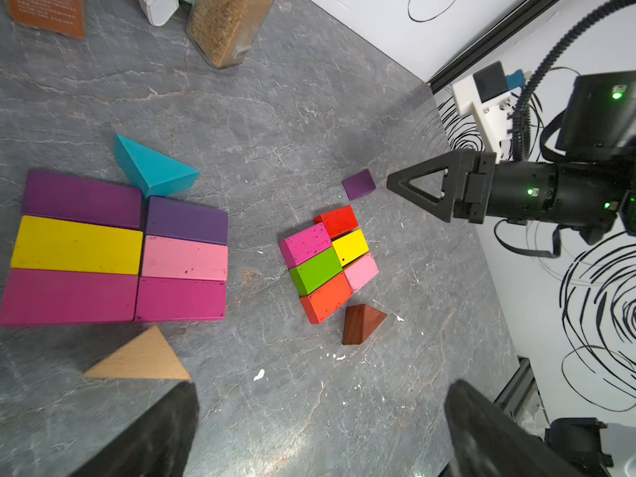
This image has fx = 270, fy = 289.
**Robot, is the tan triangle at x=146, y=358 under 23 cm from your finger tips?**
Yes.

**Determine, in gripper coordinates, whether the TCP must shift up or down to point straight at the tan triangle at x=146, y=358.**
For pointing at the tan triangle at x=146, y=358, the required vertical shift in the gripper's frame is down.

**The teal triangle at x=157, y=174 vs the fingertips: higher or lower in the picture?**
The teal triangle at x=157, y=174 is higher in the picture.

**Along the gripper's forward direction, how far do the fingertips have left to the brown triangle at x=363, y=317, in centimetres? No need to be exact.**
The along-axis distance from the fingertips to the brown triangle at x=363, y=317 works out to 16 cm.

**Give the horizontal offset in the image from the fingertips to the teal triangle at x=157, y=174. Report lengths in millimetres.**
The arm's lateral step to align the jaws with the teal triangle at x=157, y=174 is 119 mm to the left.

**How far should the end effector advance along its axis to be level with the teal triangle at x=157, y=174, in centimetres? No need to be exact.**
The along-axis distance from the fingertips to the teal triangle at x=157, y=174 works out to 13 cm.

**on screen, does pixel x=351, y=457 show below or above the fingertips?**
In the camera image, pixel x=351, y=457 is below the fingertips.

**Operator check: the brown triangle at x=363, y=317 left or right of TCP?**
Horizontally, the brown triangle at x=363, y=317 is offset from the gripper to the right.

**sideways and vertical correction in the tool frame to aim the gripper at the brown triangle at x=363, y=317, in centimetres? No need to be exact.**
To line the gripper up with the brown triangle at x=363, y=317 in its own frame, it should move 5 cm to the right and 11 cm down.

